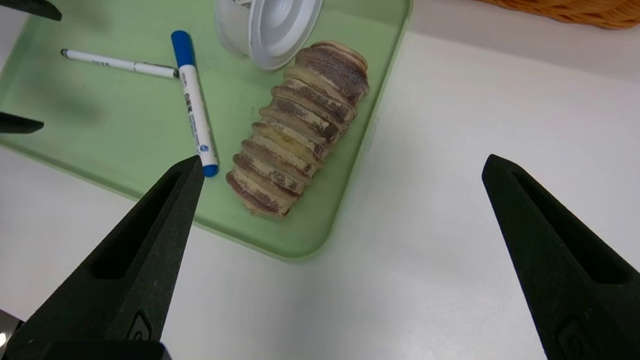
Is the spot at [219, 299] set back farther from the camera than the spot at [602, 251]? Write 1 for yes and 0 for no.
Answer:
1
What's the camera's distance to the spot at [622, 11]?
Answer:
about 274 millimeters
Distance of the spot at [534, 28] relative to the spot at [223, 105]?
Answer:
about 280 millimeters
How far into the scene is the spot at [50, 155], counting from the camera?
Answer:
about 356 millimeters
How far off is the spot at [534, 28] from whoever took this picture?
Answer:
about 316 millimeters
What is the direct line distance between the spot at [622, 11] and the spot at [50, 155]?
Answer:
about 506 millimeters
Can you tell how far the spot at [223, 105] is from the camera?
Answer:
about 339 millimeters
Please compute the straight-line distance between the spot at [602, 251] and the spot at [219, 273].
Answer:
about 282 millimeters
